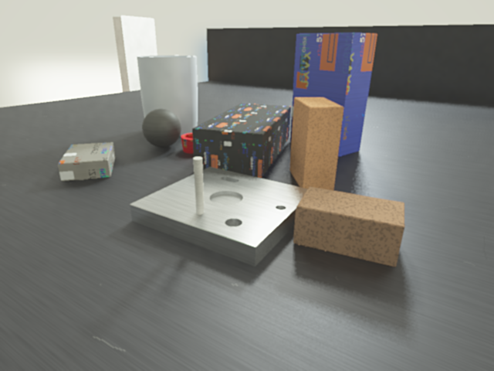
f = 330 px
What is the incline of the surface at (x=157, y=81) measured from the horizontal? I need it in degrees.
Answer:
89 degrees
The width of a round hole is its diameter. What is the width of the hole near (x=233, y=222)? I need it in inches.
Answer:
0.6 inches
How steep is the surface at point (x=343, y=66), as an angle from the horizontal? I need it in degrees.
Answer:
90 degrees
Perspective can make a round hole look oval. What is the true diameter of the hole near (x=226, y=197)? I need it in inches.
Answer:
1.2 inches
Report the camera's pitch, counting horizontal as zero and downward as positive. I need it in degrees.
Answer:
23 degrees
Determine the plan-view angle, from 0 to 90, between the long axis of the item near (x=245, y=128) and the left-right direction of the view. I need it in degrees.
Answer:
74 degrees
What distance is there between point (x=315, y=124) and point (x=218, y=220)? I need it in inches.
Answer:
5.6 inches
